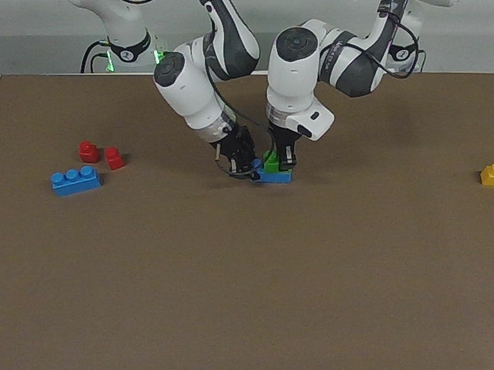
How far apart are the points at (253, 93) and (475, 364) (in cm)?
80.4
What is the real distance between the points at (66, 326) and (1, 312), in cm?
13.2
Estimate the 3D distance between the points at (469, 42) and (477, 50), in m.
0.069
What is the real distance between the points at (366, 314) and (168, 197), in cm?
49.7
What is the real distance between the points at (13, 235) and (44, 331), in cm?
23.4
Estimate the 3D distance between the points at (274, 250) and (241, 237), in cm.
7.7
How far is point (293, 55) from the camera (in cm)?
70.6
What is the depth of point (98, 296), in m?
0.872
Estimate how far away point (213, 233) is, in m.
0.954
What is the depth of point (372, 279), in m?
0.900
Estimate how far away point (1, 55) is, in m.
1.942
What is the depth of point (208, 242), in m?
0.942
